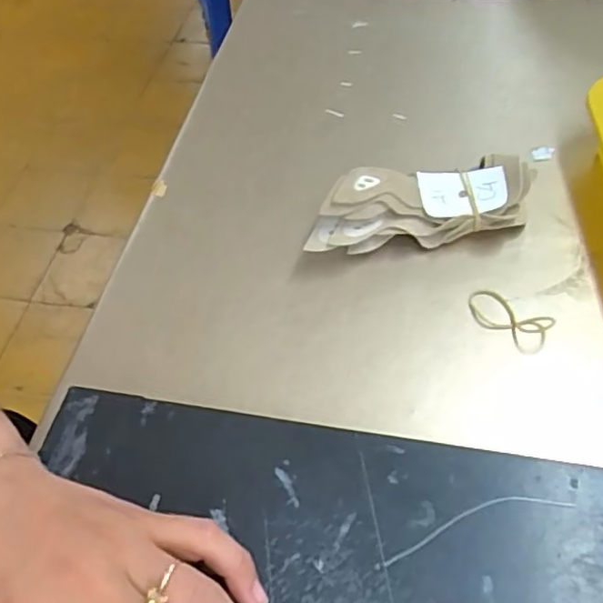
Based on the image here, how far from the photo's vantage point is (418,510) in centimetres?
27.2

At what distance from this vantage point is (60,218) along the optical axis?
142.6 centimetres

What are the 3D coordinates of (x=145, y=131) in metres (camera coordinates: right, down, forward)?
(-0.401, -0.438, 1.568)

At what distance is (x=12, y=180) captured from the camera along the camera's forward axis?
61.17 inches

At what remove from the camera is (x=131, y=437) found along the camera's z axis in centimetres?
30.3

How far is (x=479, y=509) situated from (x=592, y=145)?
28.9cm

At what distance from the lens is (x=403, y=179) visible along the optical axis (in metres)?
0.380

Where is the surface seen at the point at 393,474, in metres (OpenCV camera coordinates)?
(0.042, 0.078, 0.282)

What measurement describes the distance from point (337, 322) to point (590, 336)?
14.0 centimetres

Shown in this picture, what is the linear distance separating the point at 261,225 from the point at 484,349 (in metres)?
0.166

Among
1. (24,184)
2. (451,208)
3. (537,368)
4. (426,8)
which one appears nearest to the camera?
(537,368)

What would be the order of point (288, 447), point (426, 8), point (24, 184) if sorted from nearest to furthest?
point (288, 447) < point (426, 8) < point (24, 184)

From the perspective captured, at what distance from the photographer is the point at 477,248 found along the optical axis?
1.253 ft

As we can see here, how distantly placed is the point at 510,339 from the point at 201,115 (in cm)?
29.2

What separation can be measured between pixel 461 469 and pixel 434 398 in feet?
0.177

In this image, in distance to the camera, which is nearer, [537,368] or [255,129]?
[537,368]

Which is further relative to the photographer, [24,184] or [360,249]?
[24,184]

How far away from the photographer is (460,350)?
0.345 m

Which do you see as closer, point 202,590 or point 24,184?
point 202,590

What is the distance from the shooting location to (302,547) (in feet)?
0.876

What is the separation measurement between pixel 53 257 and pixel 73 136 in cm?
42.8

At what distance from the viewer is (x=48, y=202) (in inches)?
57.95

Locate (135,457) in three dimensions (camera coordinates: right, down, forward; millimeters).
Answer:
(-79, 74, 297)
